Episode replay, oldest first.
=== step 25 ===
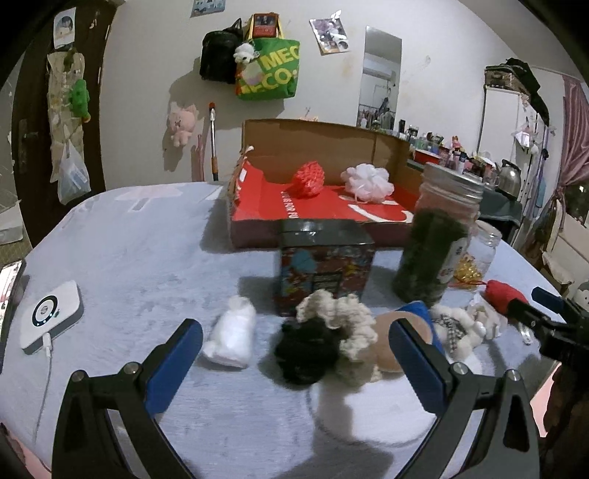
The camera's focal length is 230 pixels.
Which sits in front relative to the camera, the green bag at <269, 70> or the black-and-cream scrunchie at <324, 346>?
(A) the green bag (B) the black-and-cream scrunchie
(B)

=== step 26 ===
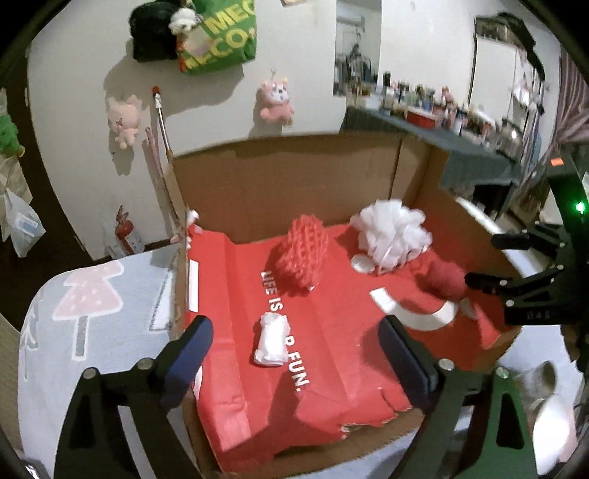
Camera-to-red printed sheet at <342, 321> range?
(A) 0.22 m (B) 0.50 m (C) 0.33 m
(A)

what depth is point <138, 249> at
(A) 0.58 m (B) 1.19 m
(B)

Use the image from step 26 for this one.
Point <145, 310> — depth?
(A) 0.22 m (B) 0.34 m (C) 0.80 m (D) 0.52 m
(A)

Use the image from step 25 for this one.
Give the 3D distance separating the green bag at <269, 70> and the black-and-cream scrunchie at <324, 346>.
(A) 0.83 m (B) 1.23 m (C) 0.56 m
(B)

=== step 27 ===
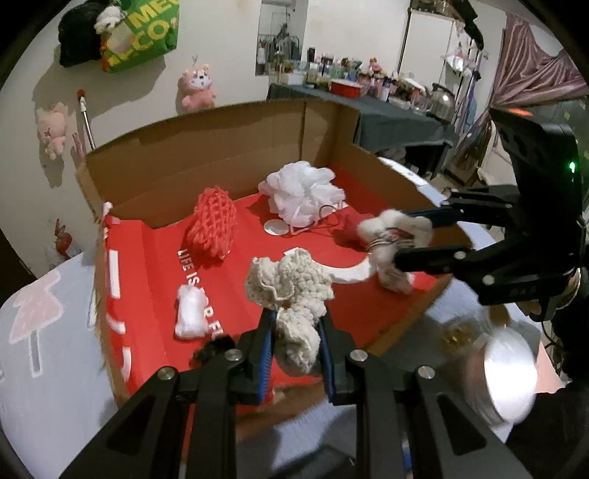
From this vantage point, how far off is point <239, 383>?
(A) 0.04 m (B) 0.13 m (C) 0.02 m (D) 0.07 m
(D)

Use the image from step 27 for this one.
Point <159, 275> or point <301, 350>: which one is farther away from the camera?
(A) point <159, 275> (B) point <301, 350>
(A)

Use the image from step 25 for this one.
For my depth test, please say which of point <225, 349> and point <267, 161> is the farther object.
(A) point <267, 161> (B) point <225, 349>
(A)

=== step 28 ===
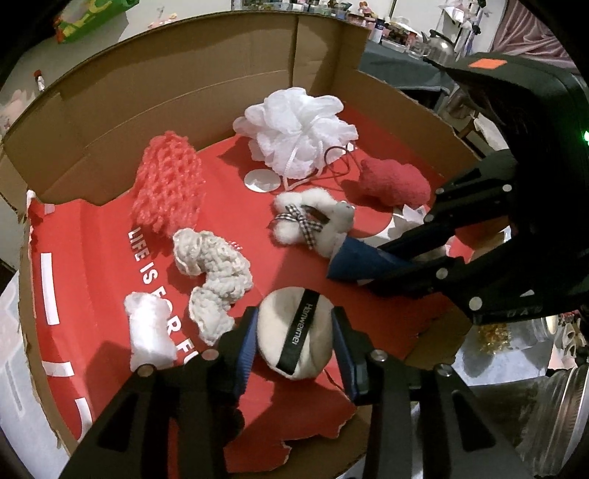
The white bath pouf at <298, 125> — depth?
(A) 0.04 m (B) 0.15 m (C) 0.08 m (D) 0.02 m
(B)

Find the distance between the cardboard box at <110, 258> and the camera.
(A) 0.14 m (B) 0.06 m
(A)

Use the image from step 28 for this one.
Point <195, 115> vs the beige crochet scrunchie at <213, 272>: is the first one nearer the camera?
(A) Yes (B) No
(B)

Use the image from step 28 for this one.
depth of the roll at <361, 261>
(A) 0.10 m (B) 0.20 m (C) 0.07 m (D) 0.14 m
(D)

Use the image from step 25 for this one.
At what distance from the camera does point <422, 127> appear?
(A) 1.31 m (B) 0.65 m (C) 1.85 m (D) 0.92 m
(A)

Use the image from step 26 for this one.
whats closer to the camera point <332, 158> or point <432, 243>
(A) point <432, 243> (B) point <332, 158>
(B)

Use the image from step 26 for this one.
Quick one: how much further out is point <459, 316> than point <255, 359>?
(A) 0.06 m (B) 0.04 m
(B)

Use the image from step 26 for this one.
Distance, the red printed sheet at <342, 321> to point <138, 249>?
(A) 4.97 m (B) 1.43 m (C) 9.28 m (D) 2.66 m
(B)

